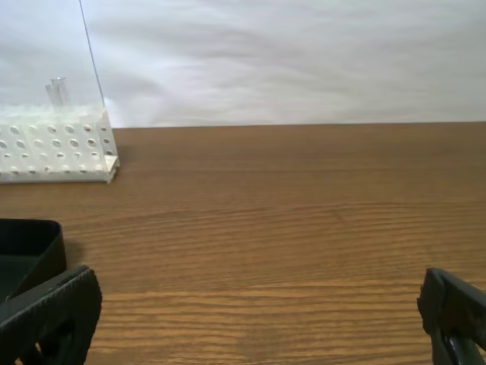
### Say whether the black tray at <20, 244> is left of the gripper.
yes

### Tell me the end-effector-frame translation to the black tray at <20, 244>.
0.242 m to the left, then 0.135 m down, then 0.185 m forward

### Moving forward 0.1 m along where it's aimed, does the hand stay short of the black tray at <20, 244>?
yes

